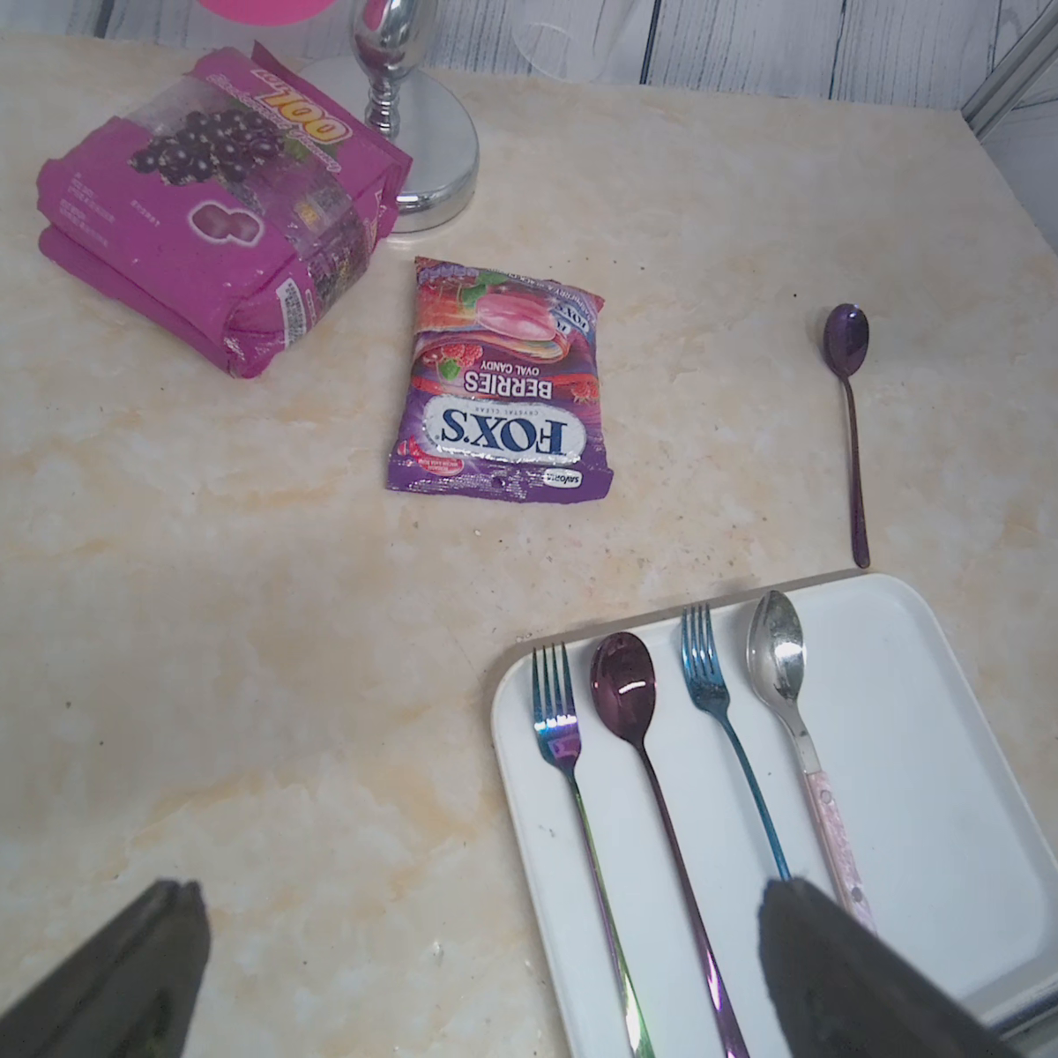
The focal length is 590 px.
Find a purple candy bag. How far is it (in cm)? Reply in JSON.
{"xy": [216, 207], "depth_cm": 30.0}
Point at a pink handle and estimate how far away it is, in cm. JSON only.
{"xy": [839, 853], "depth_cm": 31.0}
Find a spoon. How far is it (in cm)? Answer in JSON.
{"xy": [622, 670], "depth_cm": 30.3}
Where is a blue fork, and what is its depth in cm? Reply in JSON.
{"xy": [704, 681], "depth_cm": 33.0}
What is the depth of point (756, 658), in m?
0.332
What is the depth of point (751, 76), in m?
0.569
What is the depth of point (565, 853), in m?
0.286
